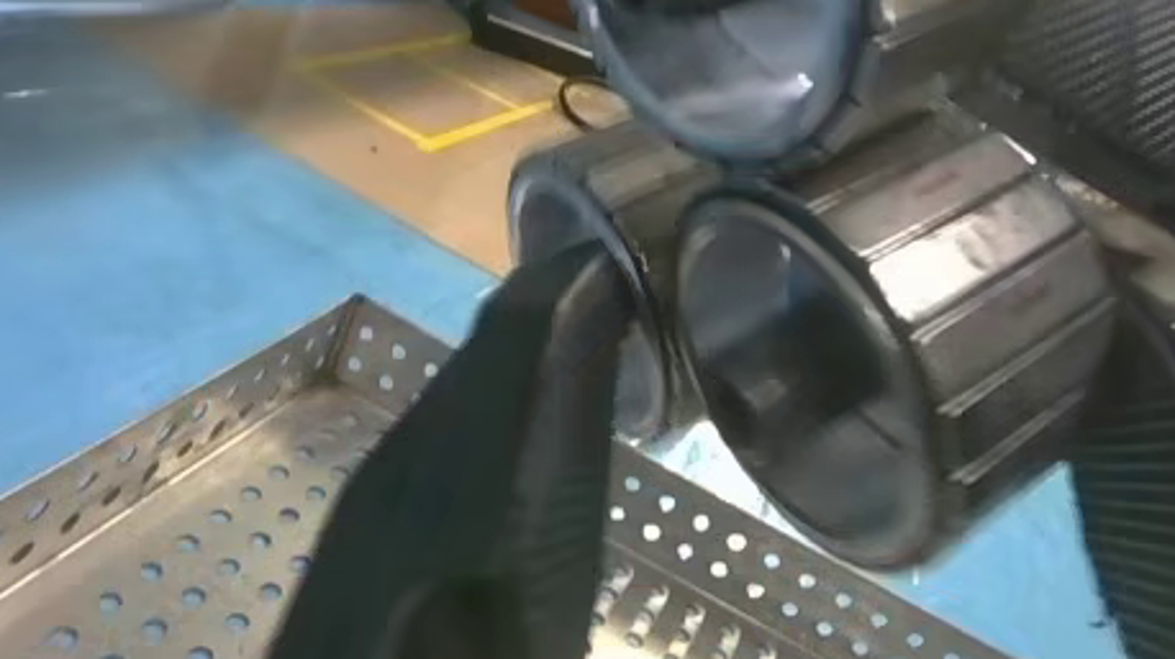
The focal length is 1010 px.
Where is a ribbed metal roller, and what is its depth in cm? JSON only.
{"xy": [883, 339], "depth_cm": 7.4}
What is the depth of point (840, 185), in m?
0.082
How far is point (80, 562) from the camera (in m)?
0.278
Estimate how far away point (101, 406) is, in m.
0.333
